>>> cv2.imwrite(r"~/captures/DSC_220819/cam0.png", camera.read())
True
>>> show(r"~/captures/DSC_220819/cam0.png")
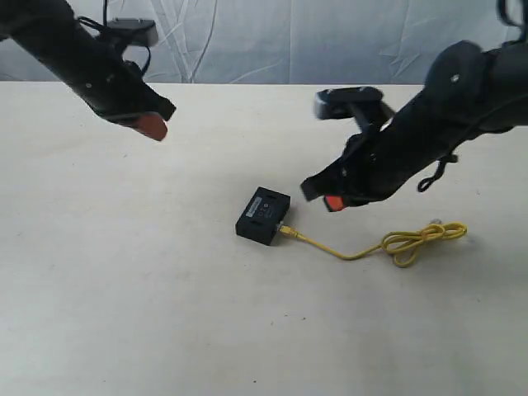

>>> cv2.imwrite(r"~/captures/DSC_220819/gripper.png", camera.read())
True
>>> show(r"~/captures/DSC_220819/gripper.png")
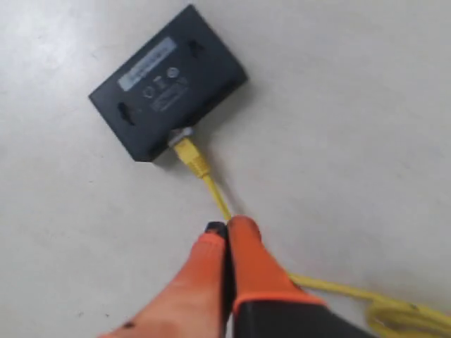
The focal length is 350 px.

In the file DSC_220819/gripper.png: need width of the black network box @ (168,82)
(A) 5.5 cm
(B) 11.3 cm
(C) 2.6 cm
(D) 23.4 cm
A
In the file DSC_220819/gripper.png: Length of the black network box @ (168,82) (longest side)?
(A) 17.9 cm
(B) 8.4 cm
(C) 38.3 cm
B
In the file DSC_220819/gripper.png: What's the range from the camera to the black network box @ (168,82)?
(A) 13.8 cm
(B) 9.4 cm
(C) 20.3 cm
C
